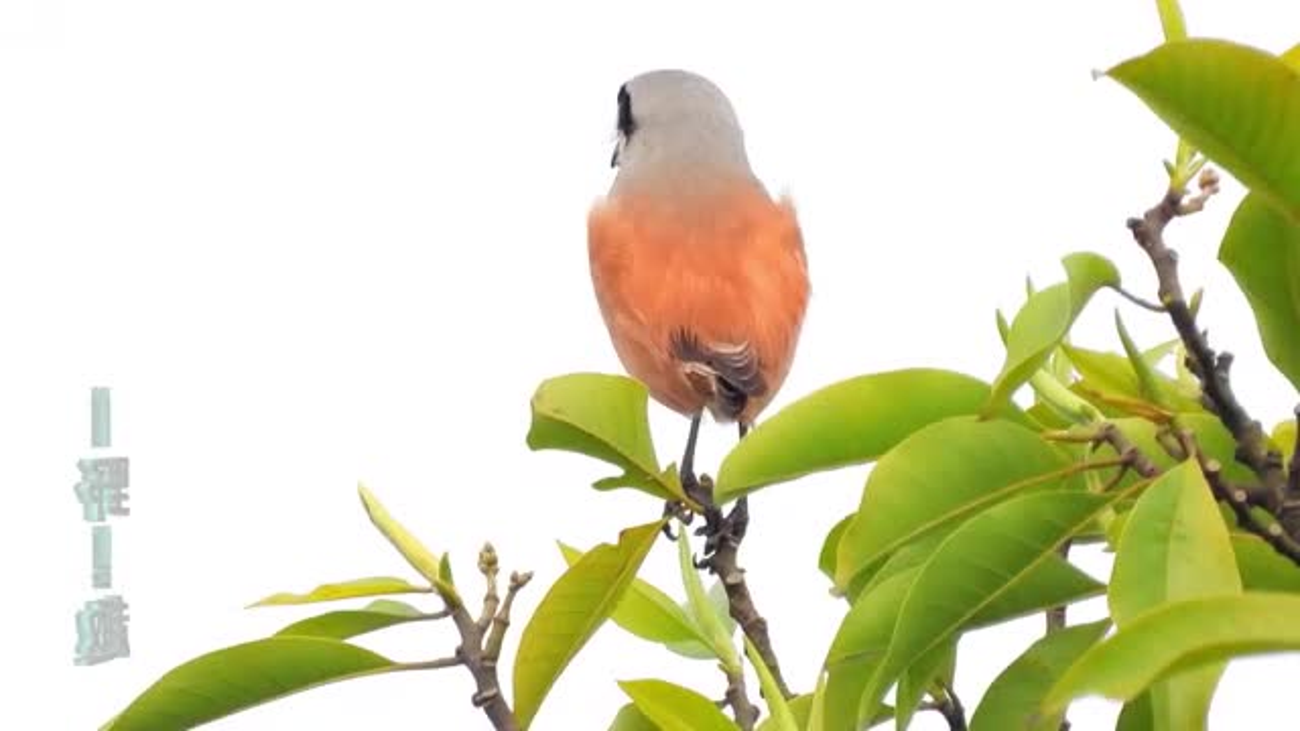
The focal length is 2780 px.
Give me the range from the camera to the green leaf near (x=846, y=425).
Around 766 millimetres

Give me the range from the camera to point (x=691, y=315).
Around 1086 millimetres

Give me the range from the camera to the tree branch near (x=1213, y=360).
Around 716 millimetres

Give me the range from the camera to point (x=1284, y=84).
Around 672 millimetres

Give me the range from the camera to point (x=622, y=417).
Around 763 millimetres

